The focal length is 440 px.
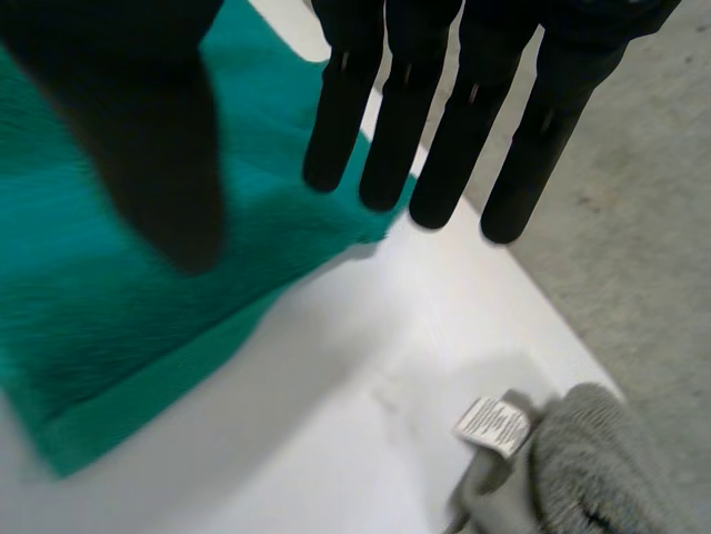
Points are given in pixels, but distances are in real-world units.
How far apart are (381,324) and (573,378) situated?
28.5 cm

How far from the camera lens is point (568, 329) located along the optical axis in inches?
21.45

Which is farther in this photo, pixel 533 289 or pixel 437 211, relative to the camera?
pixel 533 289

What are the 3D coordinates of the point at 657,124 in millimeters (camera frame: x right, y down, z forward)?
(324, -148, 460)

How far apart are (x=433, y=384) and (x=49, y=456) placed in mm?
203

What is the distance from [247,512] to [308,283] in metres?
0.12

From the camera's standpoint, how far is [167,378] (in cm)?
16.4

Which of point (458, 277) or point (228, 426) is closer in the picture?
point (228, 426)

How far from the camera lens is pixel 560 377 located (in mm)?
426

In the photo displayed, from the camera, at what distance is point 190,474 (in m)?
0.15

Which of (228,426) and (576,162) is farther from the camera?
(576,162)

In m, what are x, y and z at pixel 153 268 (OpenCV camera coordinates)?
(-0.083, 0.002, 0.183)

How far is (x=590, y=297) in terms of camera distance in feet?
1.75

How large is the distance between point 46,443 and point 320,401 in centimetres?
11.0

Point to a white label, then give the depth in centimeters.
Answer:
(494, 423), 26.2 centimeters

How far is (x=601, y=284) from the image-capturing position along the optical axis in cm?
52.4

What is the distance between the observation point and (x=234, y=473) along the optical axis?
16.2cm

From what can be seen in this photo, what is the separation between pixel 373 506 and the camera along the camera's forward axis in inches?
7.57
